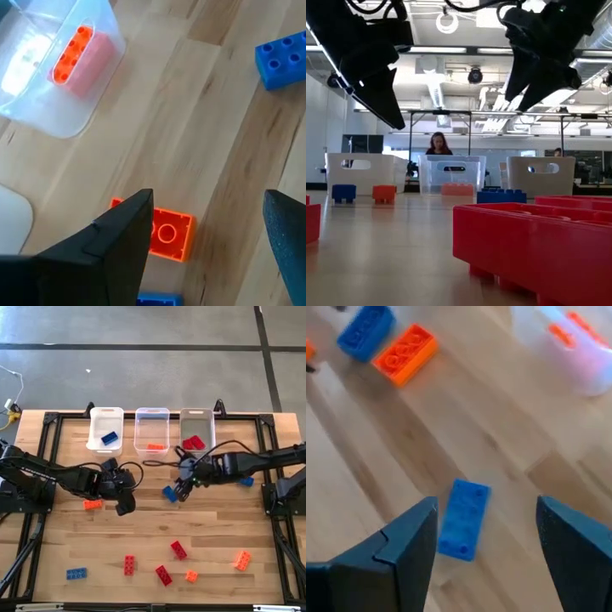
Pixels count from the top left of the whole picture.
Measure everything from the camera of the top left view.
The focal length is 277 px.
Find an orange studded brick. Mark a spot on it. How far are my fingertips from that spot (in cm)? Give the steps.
Where the fingertips would meet: at (213, 203), depth ≈ 11.0 cm
Orange studded brick: at (167, 234), depth ≈ 19.5 cm
Forward = object depth − fingertip depth = 19.5 − 11.0 = 8.5 cm
Right of the fingertips ≈ -2.4 cm
Down from the fingertips ≈ 3.7 cm
Straight-line distance = √(forward² + right² + down²) = √(8.5² + (-2.4)² + 3.7²) = 9.6 cm
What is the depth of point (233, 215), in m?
0.21
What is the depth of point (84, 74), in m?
0.24
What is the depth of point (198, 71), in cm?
25.2
